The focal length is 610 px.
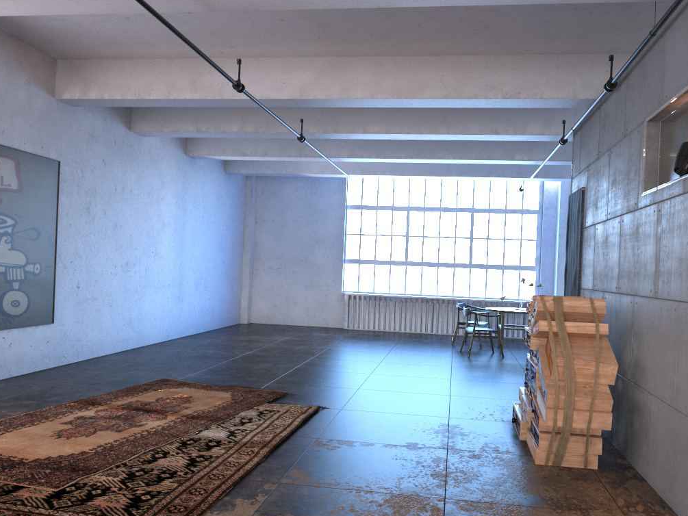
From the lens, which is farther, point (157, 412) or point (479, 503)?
point (157, 412)

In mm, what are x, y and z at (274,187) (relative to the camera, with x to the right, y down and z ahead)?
(-1721, -1729, 15085)

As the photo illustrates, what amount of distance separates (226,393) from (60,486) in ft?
9.48

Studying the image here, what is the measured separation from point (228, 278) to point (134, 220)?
428cm

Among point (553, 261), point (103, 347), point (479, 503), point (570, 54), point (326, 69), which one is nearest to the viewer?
point (479, 503)

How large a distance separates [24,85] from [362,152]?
5.53 m

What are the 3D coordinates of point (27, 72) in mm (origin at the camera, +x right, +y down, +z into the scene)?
(-3785, -2210, 7447)

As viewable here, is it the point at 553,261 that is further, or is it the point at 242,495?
the point at 553,261

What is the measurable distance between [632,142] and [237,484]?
163 inches

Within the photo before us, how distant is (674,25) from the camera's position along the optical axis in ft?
13.7

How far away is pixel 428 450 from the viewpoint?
488 centimetres

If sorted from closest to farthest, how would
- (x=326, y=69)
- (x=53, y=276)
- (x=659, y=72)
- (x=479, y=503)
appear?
(x=479, y=503) < (x=659, y=72) < (x=326, y=69) < (x=53, y=276)

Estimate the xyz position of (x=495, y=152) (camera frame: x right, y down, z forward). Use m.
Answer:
(2.68, -1.85, 10.64)

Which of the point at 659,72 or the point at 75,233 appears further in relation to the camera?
the point at 75,233

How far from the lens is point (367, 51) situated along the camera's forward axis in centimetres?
705

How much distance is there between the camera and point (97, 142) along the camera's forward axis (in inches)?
350

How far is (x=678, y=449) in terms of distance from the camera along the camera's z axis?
3.72 m

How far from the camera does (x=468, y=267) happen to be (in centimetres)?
1427

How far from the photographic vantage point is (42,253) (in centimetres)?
777

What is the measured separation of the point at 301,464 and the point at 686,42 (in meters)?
3.93

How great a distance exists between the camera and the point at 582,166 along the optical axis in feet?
23.4

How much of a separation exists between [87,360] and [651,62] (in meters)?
7.79

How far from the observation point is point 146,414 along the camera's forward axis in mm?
5653
